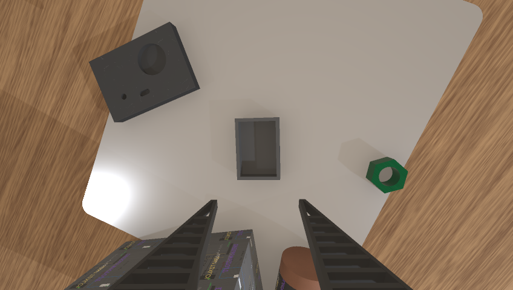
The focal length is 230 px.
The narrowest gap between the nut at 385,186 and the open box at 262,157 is 4 in.
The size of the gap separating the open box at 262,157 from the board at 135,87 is 2 in.
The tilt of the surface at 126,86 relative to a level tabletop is 0 deg.
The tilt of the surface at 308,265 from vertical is 0 deg.
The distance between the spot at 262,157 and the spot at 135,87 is 7 in.
